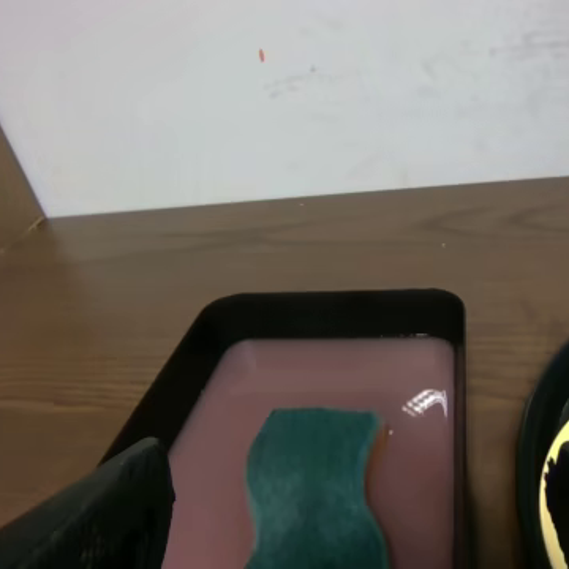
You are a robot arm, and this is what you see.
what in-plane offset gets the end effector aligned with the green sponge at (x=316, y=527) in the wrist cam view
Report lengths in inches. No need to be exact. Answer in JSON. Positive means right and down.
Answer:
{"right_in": -1, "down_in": 5}
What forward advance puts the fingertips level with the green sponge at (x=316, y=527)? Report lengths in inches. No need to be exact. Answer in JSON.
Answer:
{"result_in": 3}
